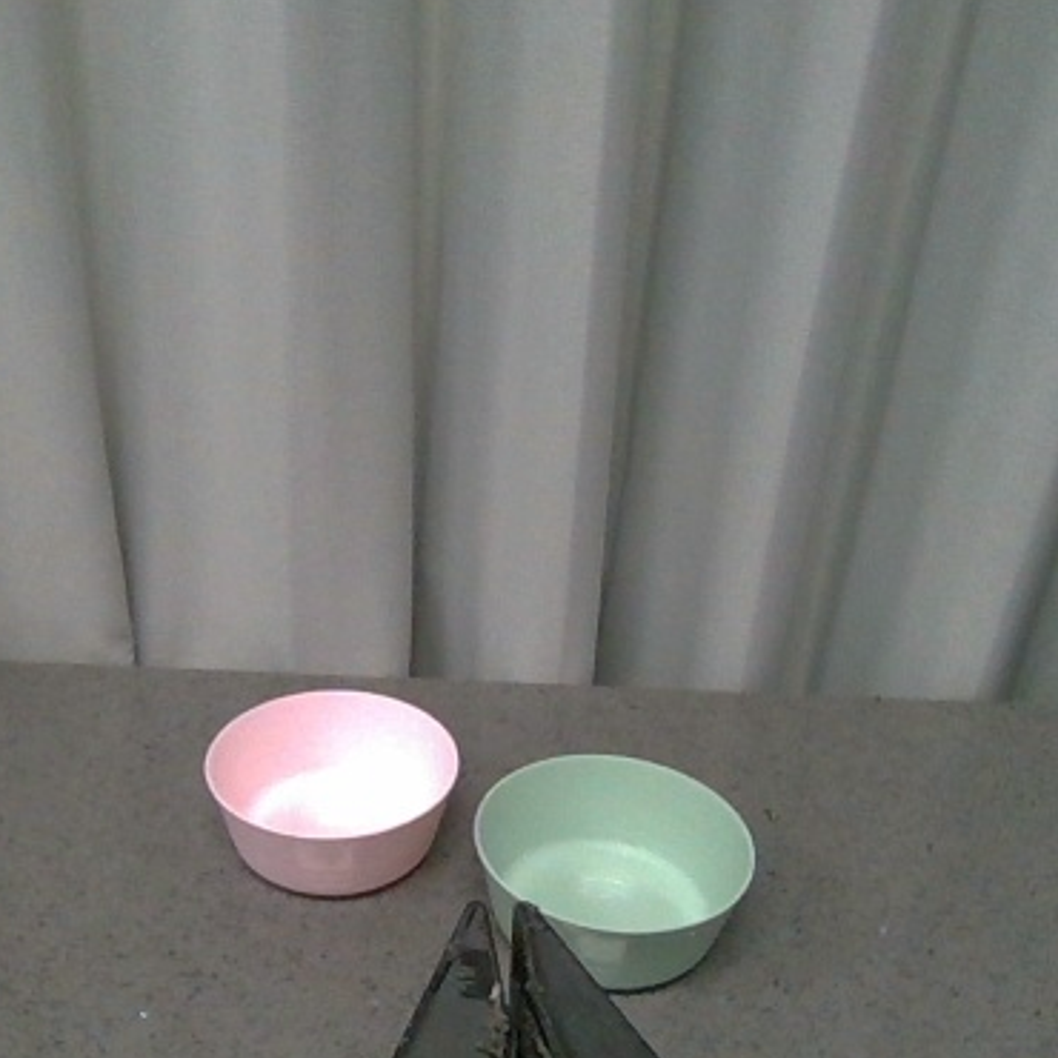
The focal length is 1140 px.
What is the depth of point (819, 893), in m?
0.527
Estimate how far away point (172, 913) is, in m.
0.516
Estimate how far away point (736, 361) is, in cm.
61.8
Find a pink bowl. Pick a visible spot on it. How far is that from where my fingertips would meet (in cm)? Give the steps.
Where the fingertips would meet: pixel (465, 933), depth ~ 10.0 cm
Pink bowl: pixel (327, 779), depth ~ 59.6 cm
Forward = object depth - fingertip depth = 59.6 - 10.0 = 49.6 cm
Right of the fingertips ~ -3.3 cm
Down from the fingertips ~ 3.1 cm
Straight-line distance = sqrt(forward**2 + right**2 + down**2) = sqrt(49.6**2 + (-3.3)**2 + 3.1**2) = 49.8 cm
